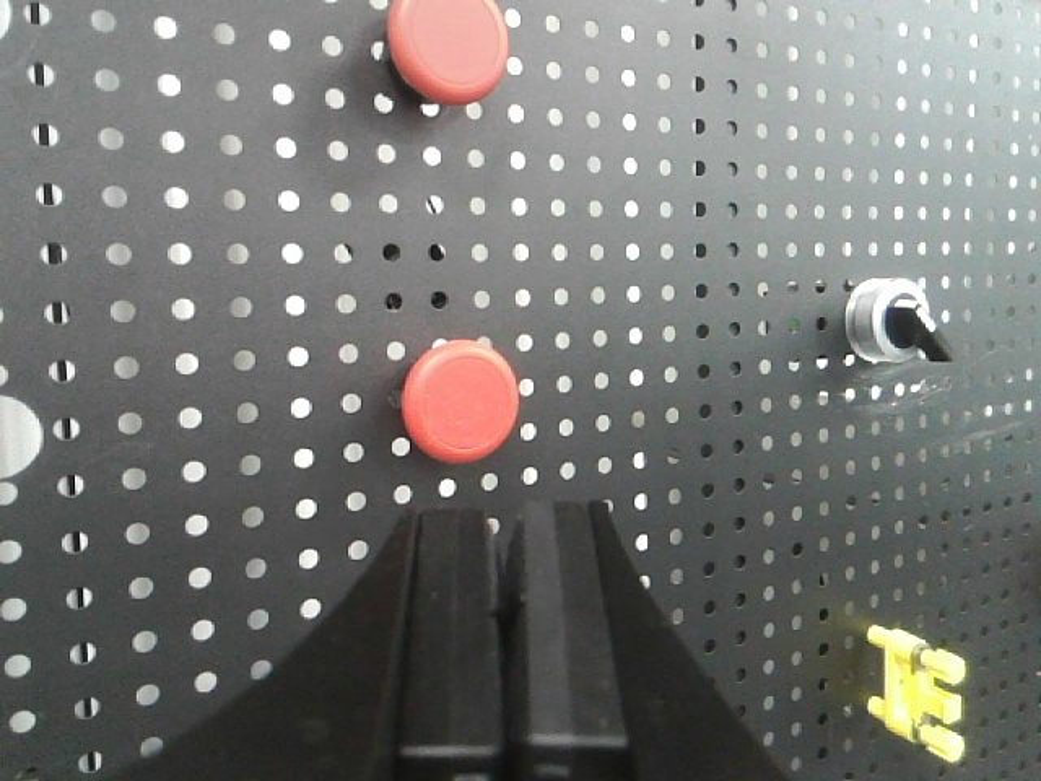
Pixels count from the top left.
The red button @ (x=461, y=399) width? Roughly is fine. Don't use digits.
Four centimetres.
